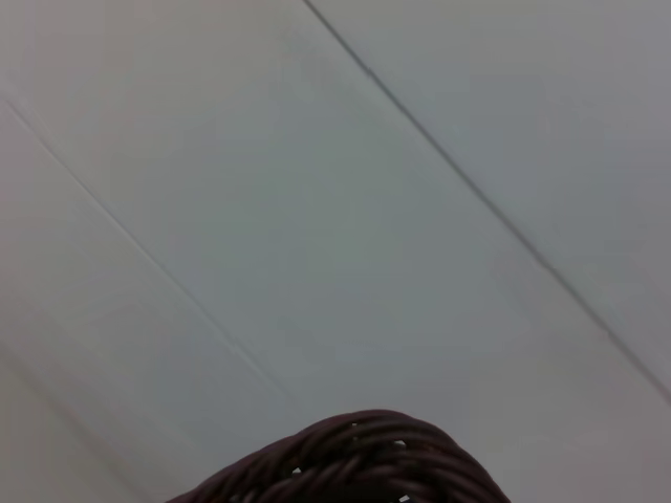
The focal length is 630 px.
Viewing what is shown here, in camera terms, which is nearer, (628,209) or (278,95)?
(628,209)

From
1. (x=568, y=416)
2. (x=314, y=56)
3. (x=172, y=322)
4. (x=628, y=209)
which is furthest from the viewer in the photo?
(x=172, y=322)

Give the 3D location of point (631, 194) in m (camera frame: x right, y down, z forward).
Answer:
(0.157, -0.032, 0.347)

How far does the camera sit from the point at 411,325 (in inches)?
20.33

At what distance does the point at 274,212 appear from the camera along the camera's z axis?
1.668ft

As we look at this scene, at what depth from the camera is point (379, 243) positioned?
1.579ft

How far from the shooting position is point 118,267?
558 mm

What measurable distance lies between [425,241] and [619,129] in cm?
15.9

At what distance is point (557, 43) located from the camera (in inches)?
12.72

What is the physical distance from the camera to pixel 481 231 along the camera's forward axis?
42.0 centimetres

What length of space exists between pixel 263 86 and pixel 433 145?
134 mm

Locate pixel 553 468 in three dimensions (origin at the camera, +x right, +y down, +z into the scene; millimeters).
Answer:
(171, 176, 522)

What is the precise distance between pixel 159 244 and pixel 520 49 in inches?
14.85

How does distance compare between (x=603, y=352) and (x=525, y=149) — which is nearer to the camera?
(x=525, y=149)

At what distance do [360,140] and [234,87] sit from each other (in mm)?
106

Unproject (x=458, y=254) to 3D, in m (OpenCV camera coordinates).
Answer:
(0.081, 0.001, 0.442)

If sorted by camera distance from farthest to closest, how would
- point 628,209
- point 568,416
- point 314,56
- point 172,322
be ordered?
point 172,322 > point 568,416 > point 314,56 > point 628,209

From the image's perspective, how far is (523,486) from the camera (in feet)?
1.833

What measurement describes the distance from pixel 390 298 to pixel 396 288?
1.4 centimetres

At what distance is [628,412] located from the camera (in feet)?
1.443

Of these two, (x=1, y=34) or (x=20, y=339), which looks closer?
(x=1, y=34)

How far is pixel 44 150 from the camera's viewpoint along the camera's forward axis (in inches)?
22.39

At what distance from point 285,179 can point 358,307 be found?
0.129m
